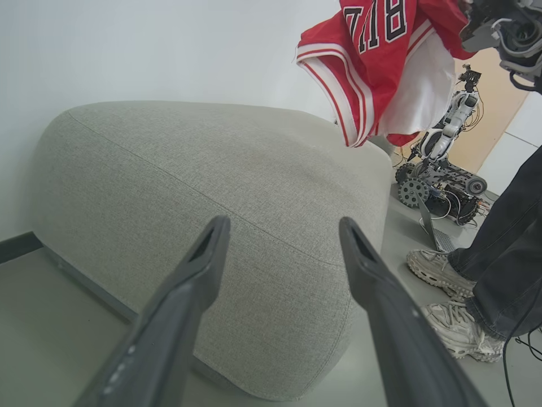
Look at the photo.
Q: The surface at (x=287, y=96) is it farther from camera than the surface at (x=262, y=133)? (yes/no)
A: yes
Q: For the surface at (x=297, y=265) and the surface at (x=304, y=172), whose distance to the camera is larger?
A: the surface at (x=304, y=172)
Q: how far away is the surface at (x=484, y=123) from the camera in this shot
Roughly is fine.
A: 2475 mm
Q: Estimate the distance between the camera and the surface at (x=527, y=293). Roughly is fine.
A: 598 mm
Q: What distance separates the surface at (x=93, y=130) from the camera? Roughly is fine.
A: 392 mm
